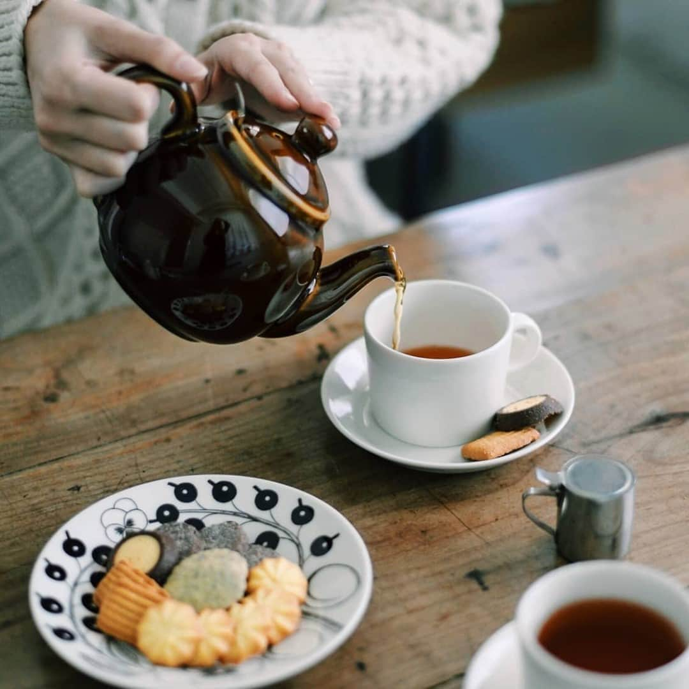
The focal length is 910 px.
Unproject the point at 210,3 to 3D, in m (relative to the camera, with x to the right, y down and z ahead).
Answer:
(-0.18, -0.45, 1.21)

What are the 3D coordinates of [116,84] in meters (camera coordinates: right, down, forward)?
(-0.16, -0.18, 0.64)

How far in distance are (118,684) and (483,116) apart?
8.15 ft

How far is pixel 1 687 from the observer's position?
63 centimetres

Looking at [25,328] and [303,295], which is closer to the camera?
[303,295]

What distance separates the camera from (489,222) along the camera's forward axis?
48.1 inches

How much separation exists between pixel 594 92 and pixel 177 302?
8.35 ft

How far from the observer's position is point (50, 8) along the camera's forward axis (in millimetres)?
752

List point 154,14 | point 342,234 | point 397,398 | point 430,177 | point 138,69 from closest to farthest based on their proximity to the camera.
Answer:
point 138,69 → point 397,398 → point 154,14 → point 342,234 → point 430,177

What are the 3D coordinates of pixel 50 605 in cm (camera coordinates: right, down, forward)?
(-21, 18, 64)

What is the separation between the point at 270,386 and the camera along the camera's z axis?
95cm

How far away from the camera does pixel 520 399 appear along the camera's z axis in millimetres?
889

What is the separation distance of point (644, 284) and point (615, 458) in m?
0.35

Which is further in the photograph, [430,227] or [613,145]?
[613,145]

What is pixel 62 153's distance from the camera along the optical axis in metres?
0.70

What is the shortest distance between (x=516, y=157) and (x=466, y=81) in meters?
1.47

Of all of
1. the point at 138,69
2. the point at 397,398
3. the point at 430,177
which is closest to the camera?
the point at 138,69

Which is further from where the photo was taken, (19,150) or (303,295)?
(19,150)

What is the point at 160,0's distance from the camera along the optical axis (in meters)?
1.17

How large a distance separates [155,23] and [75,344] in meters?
0.44

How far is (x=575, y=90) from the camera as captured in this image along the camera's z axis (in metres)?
2.95

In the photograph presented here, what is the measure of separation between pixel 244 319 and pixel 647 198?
75cm

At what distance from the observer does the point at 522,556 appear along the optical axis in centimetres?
72
